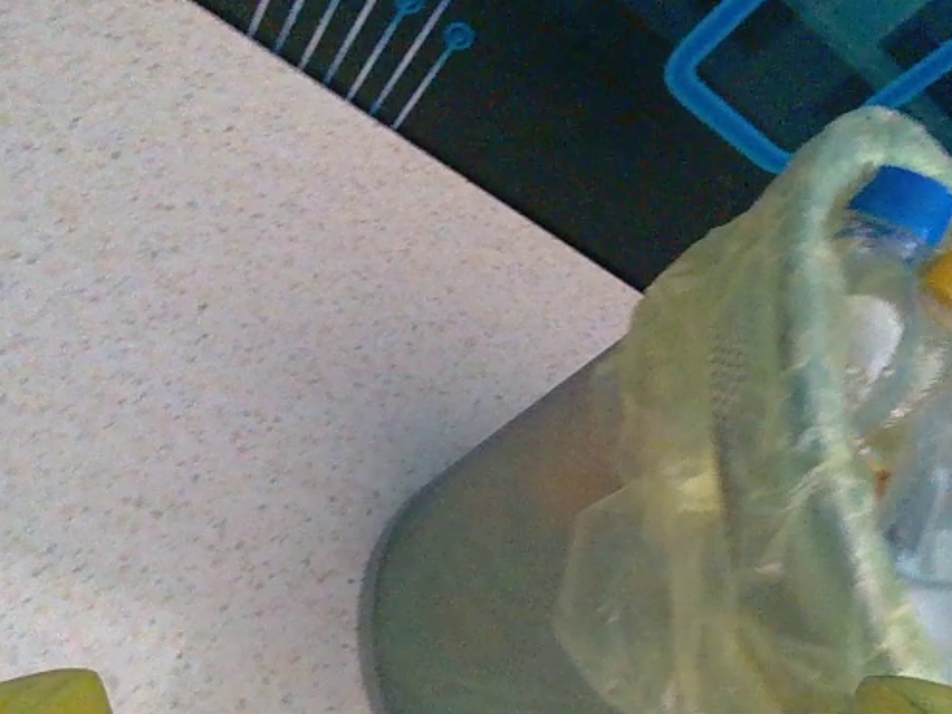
[request] Distance from the jaw tips to the blue cap along the approach axis?
[reply] 17.9 cm
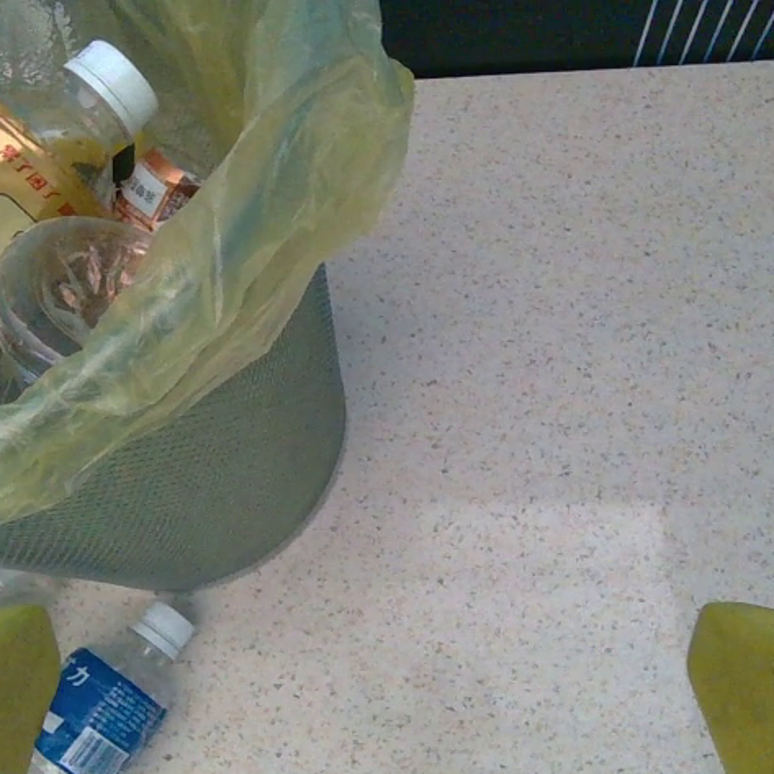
[request] Distance from the jaw tips to the white-capped bottle @ (117, 691) along the approach axis?
[reply] 15.1 cm
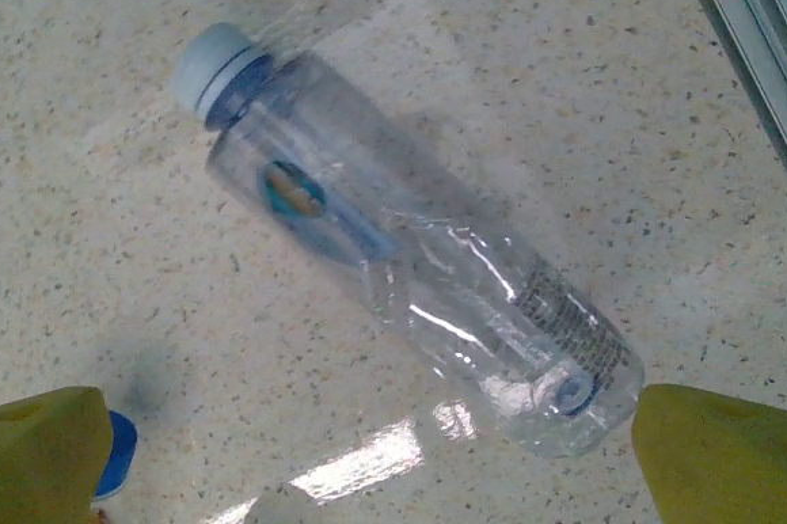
[request] Distance from the jaw tips to the blue cap @ (117, 470) along the approach axis?
[reply] 6.7 cm
